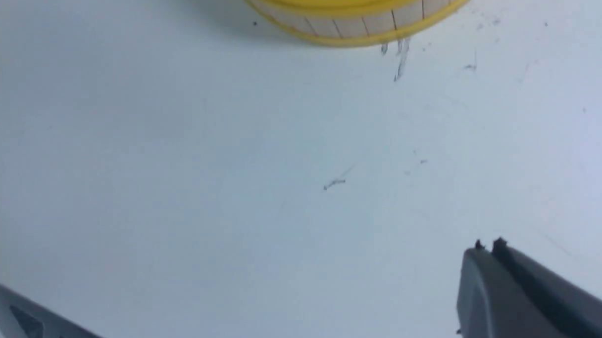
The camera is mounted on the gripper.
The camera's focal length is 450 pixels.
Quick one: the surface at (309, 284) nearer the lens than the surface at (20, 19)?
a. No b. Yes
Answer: b.
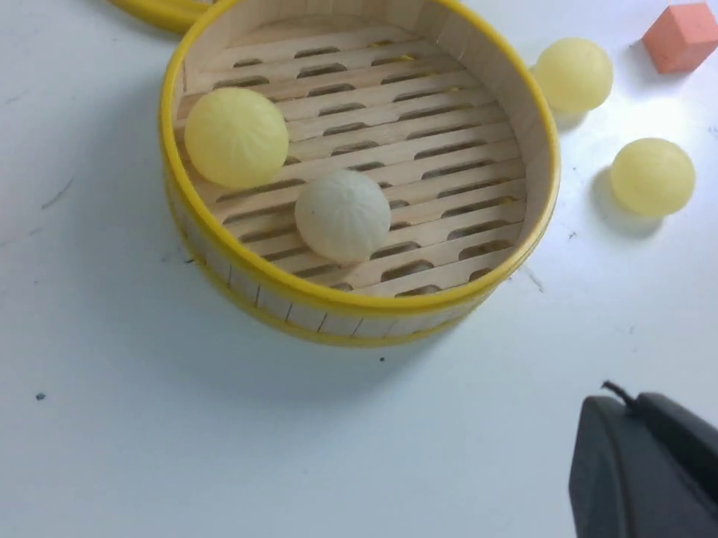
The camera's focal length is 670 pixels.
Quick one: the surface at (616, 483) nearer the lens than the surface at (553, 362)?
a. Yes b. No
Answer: a.
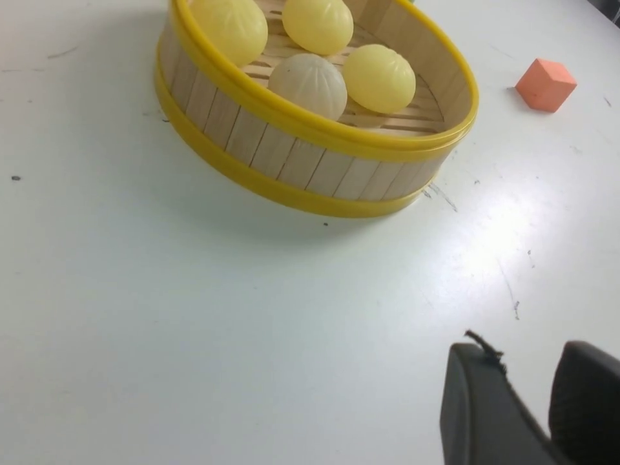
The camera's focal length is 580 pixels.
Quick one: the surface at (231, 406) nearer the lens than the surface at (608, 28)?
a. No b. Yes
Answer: b.
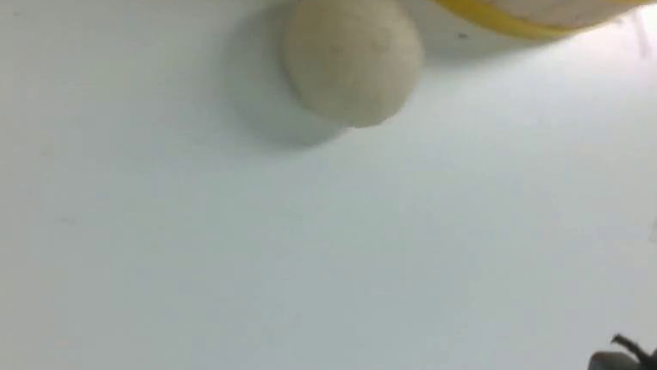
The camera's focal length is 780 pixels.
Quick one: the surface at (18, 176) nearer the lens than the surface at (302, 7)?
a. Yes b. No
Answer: a.
